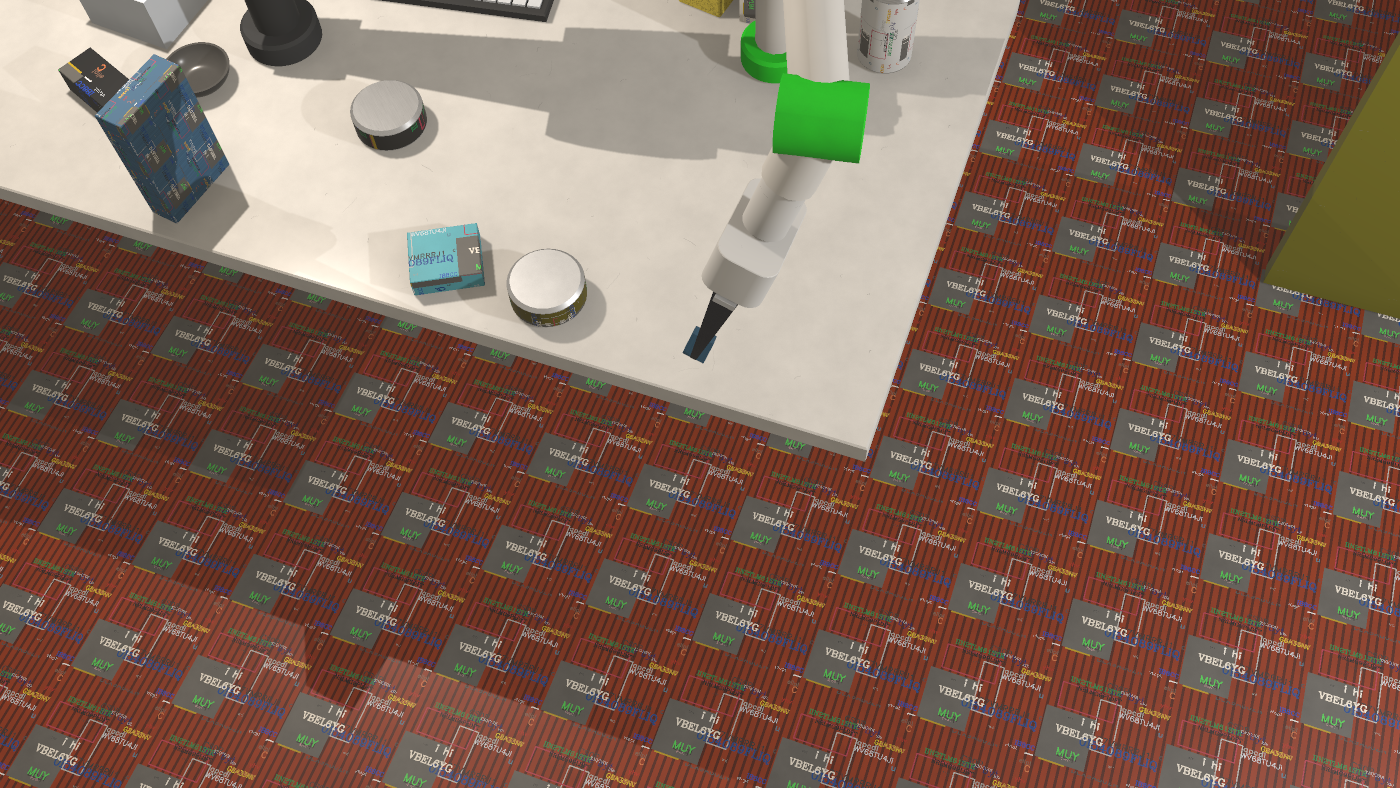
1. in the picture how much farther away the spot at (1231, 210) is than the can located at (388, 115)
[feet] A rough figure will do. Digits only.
2
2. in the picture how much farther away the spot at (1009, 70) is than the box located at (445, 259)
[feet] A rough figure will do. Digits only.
3
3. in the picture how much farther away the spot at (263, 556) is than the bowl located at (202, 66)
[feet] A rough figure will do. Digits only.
1
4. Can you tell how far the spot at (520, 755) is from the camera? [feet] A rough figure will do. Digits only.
6
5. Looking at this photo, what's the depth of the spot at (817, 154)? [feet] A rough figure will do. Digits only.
4
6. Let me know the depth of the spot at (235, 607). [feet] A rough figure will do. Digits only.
7
